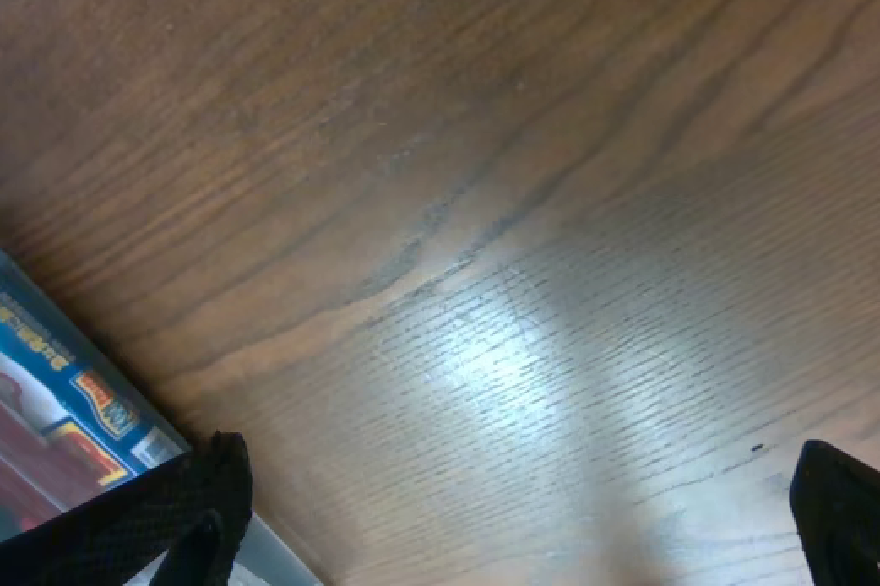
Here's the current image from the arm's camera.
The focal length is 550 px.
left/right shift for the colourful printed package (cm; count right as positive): -20.0
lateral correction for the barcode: left
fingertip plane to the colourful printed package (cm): 11.9
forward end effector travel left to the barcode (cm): 12.9
